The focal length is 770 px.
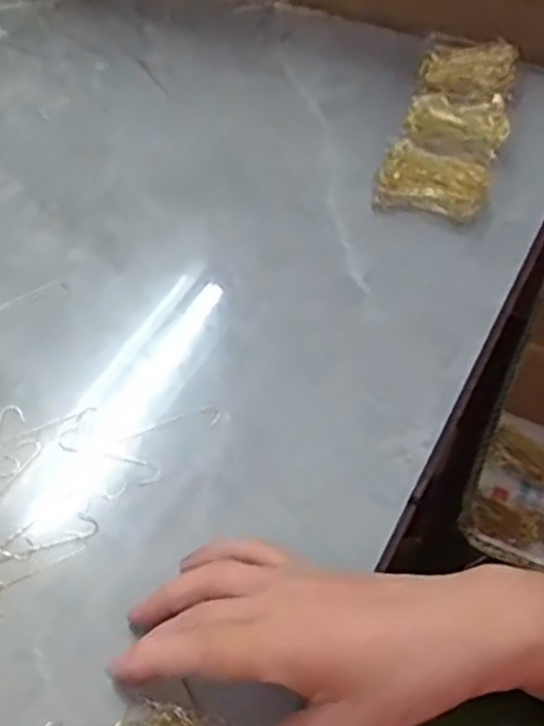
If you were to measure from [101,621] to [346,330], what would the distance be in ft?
0.767

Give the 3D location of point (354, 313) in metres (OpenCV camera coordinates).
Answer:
(0.049, -0.029, 0.499)

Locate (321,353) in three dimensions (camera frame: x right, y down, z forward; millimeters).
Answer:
(28, -4, 478)

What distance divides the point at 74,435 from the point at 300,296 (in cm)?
17.3

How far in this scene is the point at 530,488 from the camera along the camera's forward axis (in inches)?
32.97

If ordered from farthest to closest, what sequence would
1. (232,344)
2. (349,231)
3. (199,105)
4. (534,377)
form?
1. (534,377)
2. (199,105)
3. (349,231)
4. (232,344)

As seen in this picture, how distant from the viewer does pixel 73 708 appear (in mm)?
332

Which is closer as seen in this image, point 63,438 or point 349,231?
point 63,438

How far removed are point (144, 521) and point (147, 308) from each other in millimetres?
155

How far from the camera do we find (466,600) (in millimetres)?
324

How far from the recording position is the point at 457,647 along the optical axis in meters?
0.306

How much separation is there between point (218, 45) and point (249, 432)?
1.342ft

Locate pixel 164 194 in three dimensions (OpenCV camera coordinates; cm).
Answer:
(-8.1, -12.1, 57.4)

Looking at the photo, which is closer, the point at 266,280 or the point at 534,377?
the point at 266,280

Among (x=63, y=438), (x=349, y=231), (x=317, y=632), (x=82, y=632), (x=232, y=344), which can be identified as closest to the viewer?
(x=317, y=632)

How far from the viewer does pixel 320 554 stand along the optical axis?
0.394m

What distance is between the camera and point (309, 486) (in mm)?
417

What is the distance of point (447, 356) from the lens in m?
0.488

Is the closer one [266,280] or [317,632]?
[317,632]

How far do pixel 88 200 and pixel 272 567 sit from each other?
0.329m

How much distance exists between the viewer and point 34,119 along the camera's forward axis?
0.619 m

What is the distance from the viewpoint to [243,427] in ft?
1.440

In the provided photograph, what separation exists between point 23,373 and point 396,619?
26.4 centimetres
